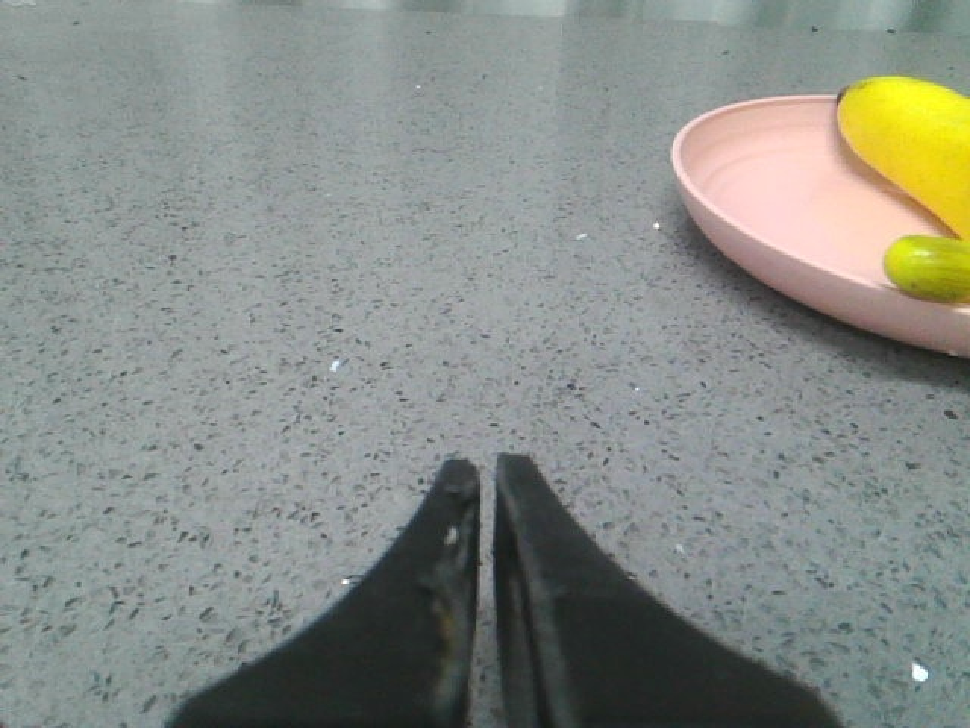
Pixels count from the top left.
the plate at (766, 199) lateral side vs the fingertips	Right.
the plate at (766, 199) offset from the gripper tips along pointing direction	22.3cm.
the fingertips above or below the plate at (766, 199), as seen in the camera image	Below.
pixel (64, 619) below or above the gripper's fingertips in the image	Below.
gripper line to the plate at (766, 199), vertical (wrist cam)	Up: 1.3cm.
